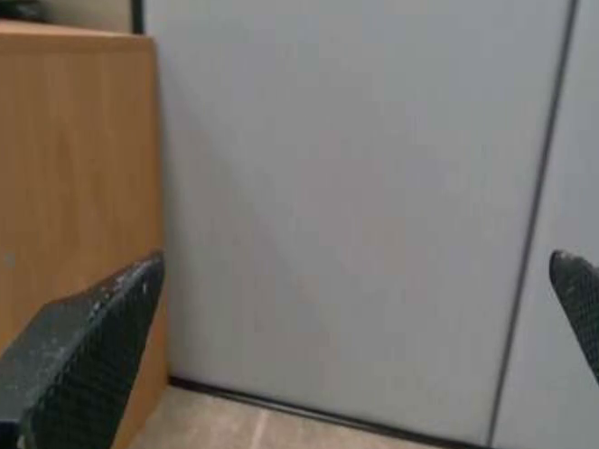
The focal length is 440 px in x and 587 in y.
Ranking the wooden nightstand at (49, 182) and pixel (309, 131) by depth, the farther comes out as pixel (309, 131).
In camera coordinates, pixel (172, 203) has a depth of 727 mm.
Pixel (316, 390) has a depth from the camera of 760 mm.
